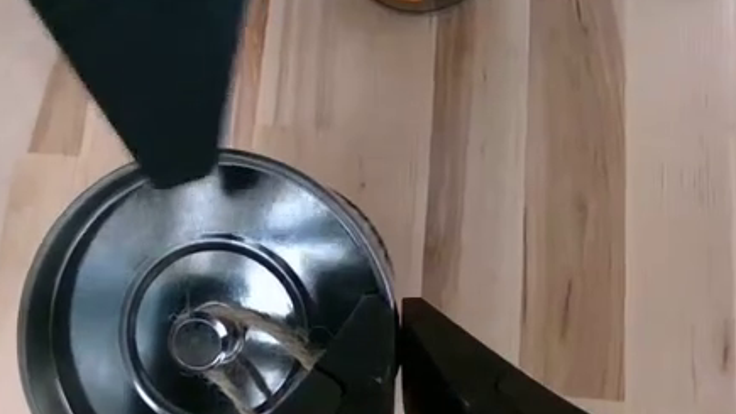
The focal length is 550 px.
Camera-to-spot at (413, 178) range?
About 10.4 in

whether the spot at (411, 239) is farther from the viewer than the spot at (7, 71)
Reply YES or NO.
NO

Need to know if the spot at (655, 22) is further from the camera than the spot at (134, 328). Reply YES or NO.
YES

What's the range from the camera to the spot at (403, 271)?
About 10.0 in

